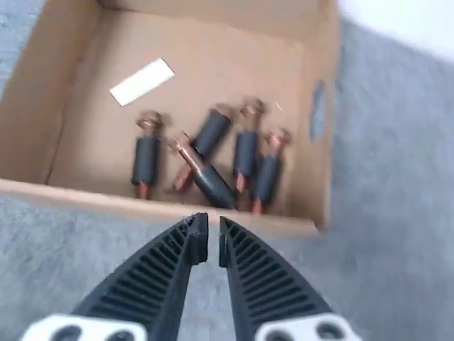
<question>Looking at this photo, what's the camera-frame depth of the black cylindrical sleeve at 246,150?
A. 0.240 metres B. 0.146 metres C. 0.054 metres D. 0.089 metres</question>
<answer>A</answer>
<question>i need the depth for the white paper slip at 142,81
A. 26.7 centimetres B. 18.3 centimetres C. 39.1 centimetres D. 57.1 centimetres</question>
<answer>A</answer>
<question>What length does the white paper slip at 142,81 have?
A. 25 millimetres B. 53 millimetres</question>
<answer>B</answer>
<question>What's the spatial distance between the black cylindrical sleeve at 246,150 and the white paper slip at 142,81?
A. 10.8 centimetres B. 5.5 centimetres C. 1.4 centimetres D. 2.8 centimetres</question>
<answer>A</answer>
